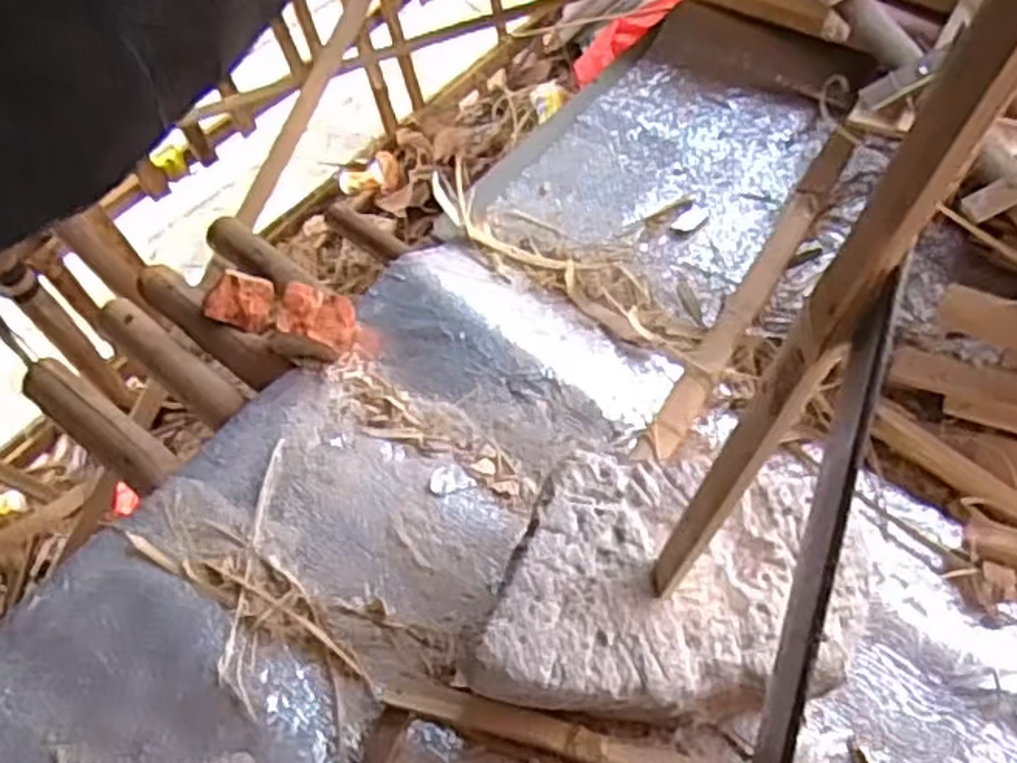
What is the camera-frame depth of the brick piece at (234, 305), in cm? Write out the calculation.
Opposite edges: (206, 292), (274, 312)
Real size across the line of sight ≈ 6.4 cm
Size in pixels = √((274 − 206)² + (312 − 292)²) = 71 px
Focal length ≈ 880 px
Depth = focal length × real size ÷ size in pixels = 880 × 6.4 ÷ 71 = 79.3 cm
